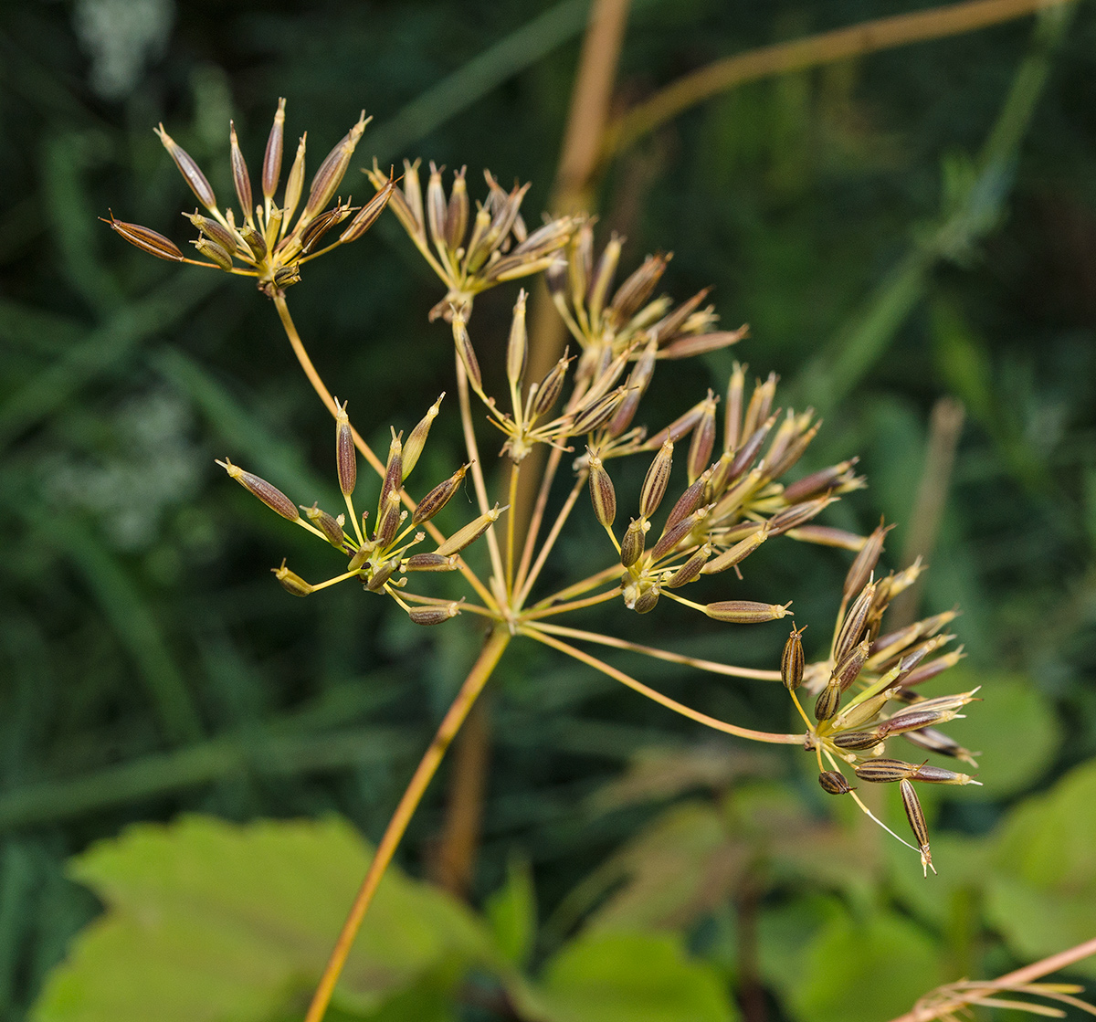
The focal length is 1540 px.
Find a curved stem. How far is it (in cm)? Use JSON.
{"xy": [357, 436], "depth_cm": 11.9}
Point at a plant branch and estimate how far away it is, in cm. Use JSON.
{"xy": [658, 695], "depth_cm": 11.5}
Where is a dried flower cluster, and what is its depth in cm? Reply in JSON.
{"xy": [596, 430], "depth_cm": 12.6}
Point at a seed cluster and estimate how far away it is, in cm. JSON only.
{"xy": [265, 219], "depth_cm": 12.0}
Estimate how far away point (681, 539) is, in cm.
11.7
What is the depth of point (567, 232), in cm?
13.0
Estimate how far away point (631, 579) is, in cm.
12.0
